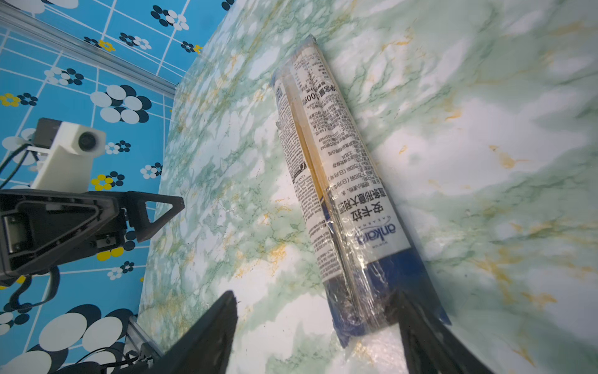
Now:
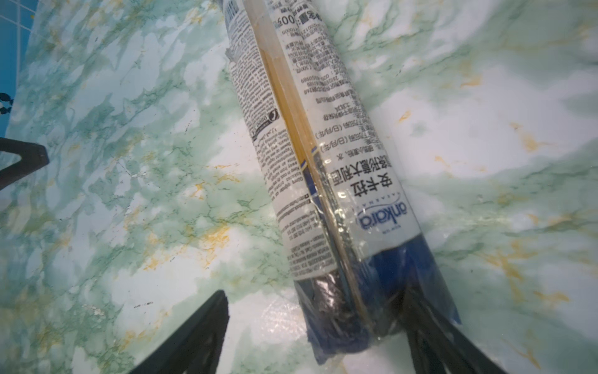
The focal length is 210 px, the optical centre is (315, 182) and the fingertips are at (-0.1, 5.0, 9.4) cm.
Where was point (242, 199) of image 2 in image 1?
[293, 223]
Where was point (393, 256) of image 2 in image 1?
[383, 265]
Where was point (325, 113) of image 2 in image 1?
[334, 162]
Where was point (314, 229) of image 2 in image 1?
[328, 245]
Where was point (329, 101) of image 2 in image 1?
[338, 152]
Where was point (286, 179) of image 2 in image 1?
[311, 209]
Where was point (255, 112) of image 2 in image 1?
[292, 164]
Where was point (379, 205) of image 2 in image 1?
[370, 227]
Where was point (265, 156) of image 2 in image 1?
[299, 194]
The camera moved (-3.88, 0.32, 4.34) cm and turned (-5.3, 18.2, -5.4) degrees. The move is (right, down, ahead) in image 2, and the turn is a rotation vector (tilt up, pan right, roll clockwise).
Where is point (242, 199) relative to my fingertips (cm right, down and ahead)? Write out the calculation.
Same point in image 1: (293, 223)
Lens distortion: small
With the camera's turn undone = (293, 223) rotated by (5.3, -18.2, 5.4) degrees = (218, 200)
Parallax in x = 218 - 242 = -24 px
Pixels from centre = 218 - 315 = -97 px
Depth = (focal length * move right - pixels from centre * move ahead) / parallax = (210 * (-3.88) - (-97) * 4.34) / (-24) = (-814.8 - (-420.98)) / (-24) = -393.82 / (-24) = 16.4 cm
Right of the camera: about -5.8 cm
Down from the camera: about 1.2 cm
Offset = (right, down, depth) - fingertips = (-5.8, 1.2, 16.4) - (-0.1, 5.0, 9.4) = (-5.7, -3.8, 7.0) cm
Between the fingers? no
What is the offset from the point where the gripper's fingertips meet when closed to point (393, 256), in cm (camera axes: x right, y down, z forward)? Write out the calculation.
Same point in image 1: (383, 265)
Lens distortion: small
With the camera's turn undone = (383, 265) rotated by (5.3, -18.2, 5.4) degrees = (307, 243)
Parallax in x = 307 - 393 = -86 px
Pixels from centre = 307 - 315 = -8 px
Depth = (focal length * move right - pixels from centre * move ahead) / parallax = (210 * (-3.88) - (-8) * 4.34) / (-86) = (-814.8 - (-34.72)) / (-86) = -780.08 / (-86) = 9.1 cm
Right of the camera: about 3.4 cm
Down from the camera: about 3.0 cm
Offset = (right, down, depth) - fingertips = (3.4, 3.0, 9.1) - (-0.1, 5.0, 9.4) = (3.5, -2.0, -0.3) cm
Between the fingers? no
